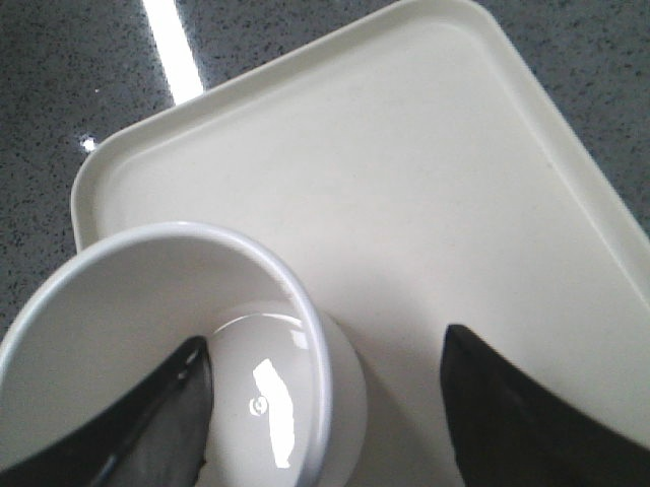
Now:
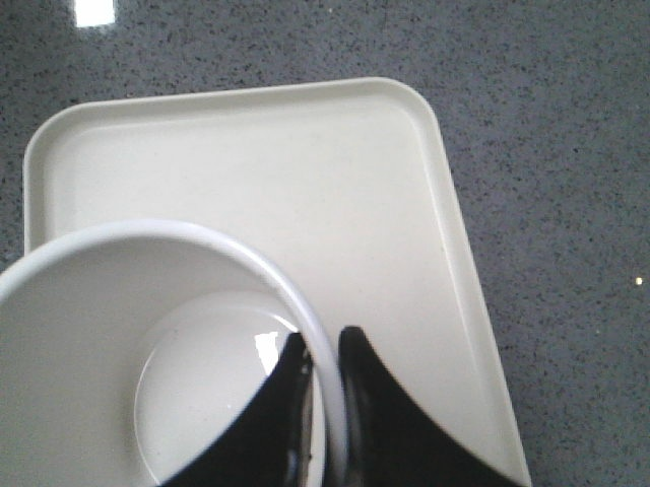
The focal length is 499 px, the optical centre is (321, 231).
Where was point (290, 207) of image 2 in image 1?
[346, 174]
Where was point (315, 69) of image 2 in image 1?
[338, 22]
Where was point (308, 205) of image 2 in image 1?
[365, 165]
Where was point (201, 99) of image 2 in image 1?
[224, 91]
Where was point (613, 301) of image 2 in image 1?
out of view
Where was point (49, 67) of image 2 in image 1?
[84, 115]
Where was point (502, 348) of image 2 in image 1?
out of view
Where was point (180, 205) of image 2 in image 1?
[227, 207]
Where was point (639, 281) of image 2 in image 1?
out of view
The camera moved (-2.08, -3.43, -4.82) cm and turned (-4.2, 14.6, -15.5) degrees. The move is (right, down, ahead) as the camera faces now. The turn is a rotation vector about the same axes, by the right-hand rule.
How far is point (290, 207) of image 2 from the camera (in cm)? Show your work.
Match in image 1: (346, 174)
Lens distortion: small
Corrected for the turn = (346, 174) rotated by (4.2, -14.6, 15.5) degrees = (238, 127)
Disparity in y = 127 - 207 = -80 px
Pixels from centre = 127 - 231 = -104 px
Depth = (focal length * move down - pixels from centre * move ahead) / disparity = (499 * (-3.43) - (-104) * (-4.82)) / (-80) = (-1711.57 - 501.28) / (-80) = -2212.85 / (-80) = 27.7 cm
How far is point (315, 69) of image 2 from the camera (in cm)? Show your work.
Match in image 1: (338, 22)
Lens distortion: small
Corrected for the turn = (338, 22) rotated by (4.2, -14.6, 15.5) degrees = (273, -29)
Disparity in y = -29 - 69 = -98 px
Pixels from centre = -29 - 231 = -260 px
Depth = (focal length * move down - pixels from centre * move ahead) / disparity = (499 * (-3.43) - (-260) * (-4.82)) / (-98) = (-1711.57 - 1253.2) / (-98) = -2964.77 / (-98) = 30.3 cm
